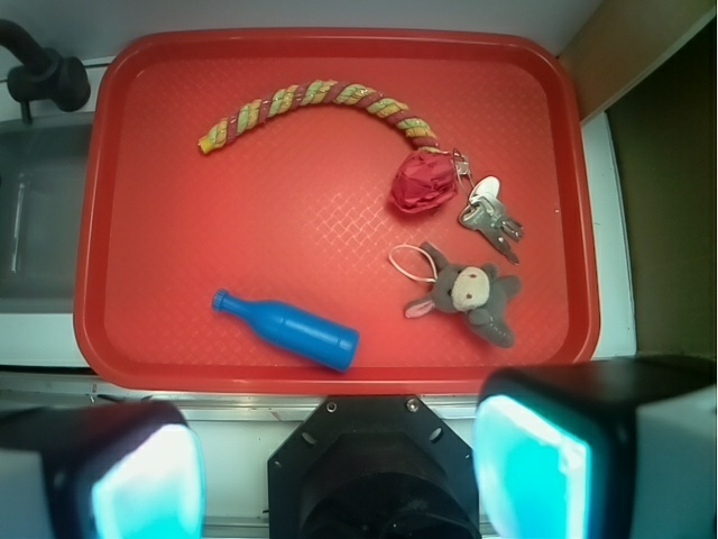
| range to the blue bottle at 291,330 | 10.4 inches |
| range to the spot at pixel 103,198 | 11.4 inches |
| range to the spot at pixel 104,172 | 11.5 inches |
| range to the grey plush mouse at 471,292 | 10.2 inches |
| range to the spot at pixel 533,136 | 12.4 inches |
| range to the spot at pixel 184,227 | 11.7 inches |
